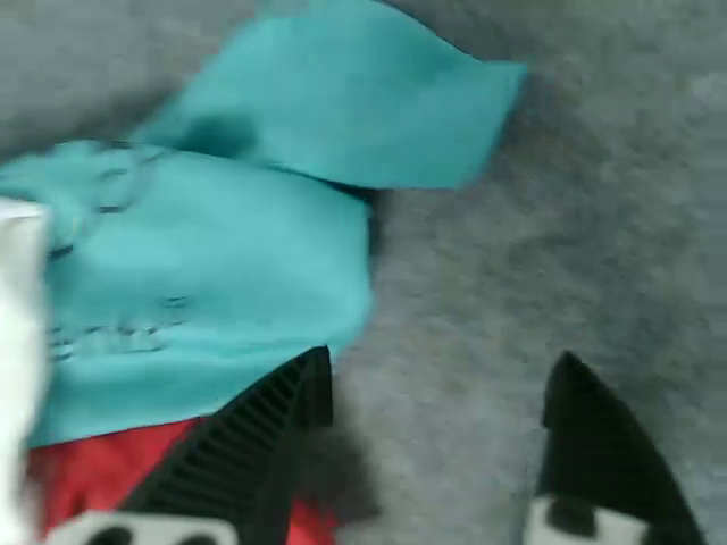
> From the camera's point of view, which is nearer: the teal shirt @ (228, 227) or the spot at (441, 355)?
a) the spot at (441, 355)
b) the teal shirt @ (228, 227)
b
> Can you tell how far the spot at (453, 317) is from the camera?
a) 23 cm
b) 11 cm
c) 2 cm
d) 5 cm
a
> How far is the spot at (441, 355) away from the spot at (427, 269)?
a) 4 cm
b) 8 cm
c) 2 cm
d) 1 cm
a
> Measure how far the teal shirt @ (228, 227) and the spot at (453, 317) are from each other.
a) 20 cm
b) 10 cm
b
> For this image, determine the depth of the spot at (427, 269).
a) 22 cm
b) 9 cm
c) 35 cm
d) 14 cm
a
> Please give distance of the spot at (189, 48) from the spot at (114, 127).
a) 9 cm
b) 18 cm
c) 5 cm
c
